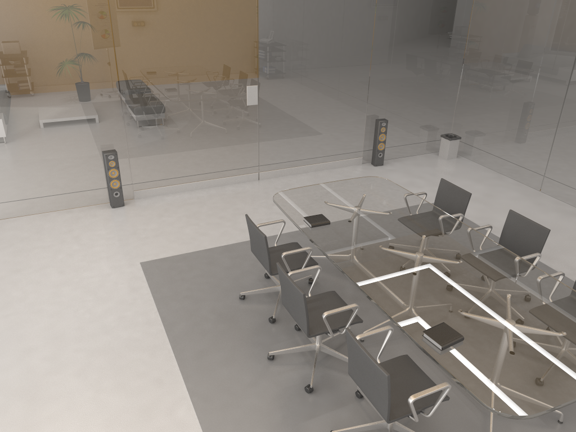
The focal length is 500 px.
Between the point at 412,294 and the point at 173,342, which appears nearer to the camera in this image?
the point at 412,294

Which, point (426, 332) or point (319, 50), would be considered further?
point (319, 50)

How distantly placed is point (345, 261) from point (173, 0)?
3.74m

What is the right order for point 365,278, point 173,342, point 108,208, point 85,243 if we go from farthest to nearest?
point 108,208
point 85,243
point 173,342
point 365,278

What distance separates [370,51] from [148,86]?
3.09 m

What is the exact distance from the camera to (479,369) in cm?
276

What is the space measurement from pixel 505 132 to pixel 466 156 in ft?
2.87

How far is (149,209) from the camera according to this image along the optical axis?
6.12 meters

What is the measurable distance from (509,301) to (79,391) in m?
3.02

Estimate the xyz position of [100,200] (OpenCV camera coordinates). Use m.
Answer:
(-2.33, -0.19, 6.20)

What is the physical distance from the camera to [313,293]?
459cm

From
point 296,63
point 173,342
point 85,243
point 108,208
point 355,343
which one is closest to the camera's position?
point 355,343

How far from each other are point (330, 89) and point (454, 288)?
13.7ft

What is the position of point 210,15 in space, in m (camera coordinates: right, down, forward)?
(-0.91, -2.34, 5.83)

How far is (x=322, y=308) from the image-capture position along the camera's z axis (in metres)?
3.71

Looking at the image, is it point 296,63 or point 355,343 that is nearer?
point 355,343

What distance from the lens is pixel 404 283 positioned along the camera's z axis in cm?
350

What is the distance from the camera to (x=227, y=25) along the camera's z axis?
5.96 meters

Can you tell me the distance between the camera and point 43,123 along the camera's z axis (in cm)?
556

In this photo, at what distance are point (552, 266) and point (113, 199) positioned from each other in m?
4.98

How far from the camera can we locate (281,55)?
6.41 m

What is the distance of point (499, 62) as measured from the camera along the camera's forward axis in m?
7.12

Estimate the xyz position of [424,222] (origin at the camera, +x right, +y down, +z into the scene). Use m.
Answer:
(1.20, 0.06, 4.35)
